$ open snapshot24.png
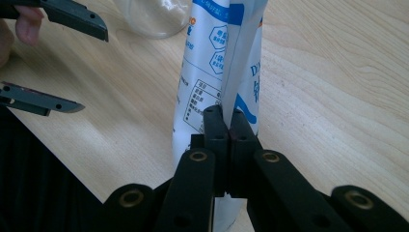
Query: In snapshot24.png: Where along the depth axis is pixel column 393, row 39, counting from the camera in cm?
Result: I'd estimate 22.6 cm.
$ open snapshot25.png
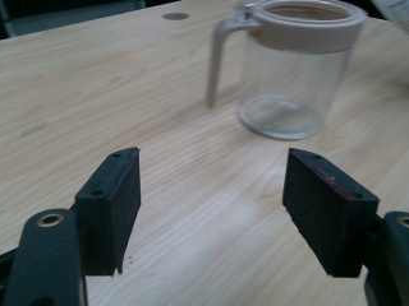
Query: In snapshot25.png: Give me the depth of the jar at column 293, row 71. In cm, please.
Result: That's 20.0 cm.
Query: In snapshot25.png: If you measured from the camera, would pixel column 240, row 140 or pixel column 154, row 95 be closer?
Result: Pixel column 240, row 140 is closer to the camera.
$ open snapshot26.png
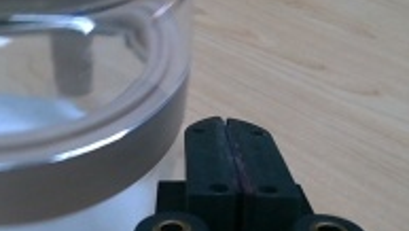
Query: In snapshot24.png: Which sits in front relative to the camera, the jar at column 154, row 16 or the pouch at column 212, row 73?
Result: The pouch is nearer the lens.
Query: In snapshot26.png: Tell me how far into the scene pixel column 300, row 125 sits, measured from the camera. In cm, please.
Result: The camera is 23.0 cm from pixel column 300, row 125.
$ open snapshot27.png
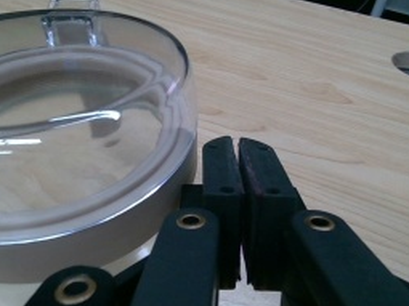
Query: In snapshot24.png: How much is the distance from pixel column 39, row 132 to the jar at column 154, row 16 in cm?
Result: They're about 17.2 cm apart.
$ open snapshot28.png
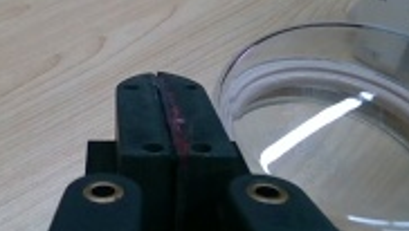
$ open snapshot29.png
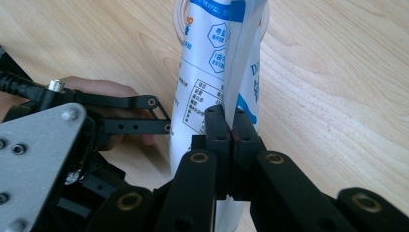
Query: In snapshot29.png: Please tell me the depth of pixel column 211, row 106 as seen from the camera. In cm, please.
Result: Its depth is about 12.8 cm.
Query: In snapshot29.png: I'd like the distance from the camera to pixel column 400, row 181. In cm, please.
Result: About 24.6 cm.
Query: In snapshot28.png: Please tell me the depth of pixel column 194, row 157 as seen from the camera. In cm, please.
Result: 8.1 cm.
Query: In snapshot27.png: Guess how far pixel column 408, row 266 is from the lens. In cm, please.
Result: It's roughly 16.6 cm from the lens.
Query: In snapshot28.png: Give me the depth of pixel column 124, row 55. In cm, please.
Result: The depth is 29.9 cm.
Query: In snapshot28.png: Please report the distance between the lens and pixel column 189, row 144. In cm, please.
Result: Depth: 8.4 cm.
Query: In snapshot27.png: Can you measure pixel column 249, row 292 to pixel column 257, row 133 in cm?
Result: I'd say 10.8 cm.
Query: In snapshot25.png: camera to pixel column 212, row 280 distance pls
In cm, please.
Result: Close to 14.6 cm.
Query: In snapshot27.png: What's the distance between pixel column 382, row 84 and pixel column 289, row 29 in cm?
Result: About 11.0 cm apart.
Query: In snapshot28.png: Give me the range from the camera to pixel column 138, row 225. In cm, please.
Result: Looks like 6.4 cm.
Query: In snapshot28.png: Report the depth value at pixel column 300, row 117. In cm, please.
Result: Close to 15.2 cm.
